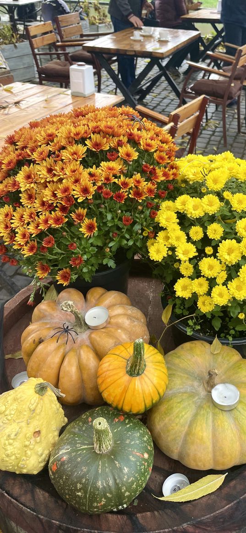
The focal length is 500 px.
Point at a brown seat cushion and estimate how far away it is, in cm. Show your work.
Location: (215, 88)
Opposite edges: (191, 87), (238, 89)
Size in the image = √((238 − 191)² + (89 − 87)²) = 47 px
True size ≈ 37.9 cm
Depth = focal length × true size ÷ size in the image = 500 × 37.9 ÷ 47 = 403.2 cm
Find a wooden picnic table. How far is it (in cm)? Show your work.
Location: (141, 51)
Opposite edges: (100, 61), (199, 36)
Size in the image = √((199 − 100)² + (61 − 36)²) = 102 px
True size ≈ 85.4 cm
Depth = focal length × true size ÷ size in the image = 500 × 85.4 ÷ 102 = 418.6 cm
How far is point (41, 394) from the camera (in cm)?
150.6
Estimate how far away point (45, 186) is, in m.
1.673
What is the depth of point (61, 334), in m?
1.641
